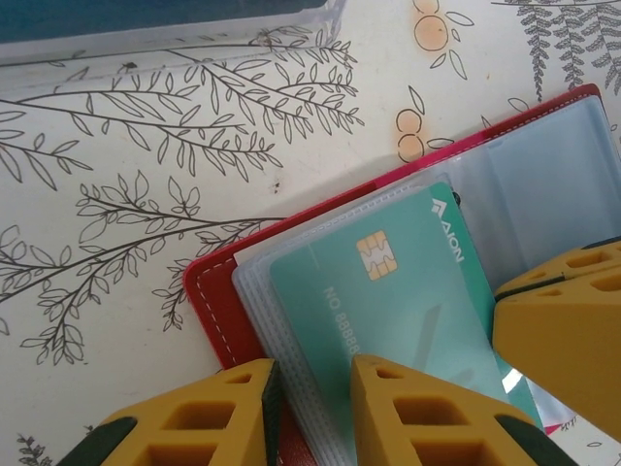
**What are the components, in mm, of the vector that starts at the fingertips and ends at the wallet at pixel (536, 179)? Use camera axes x right, y down, z forward.**
(73, -52, 30)

**Estimate the teal credit card's position minus the fingertip point, component-wise along the camera axes x right, y down, z forward, in mm.**
(20, -21, 5)

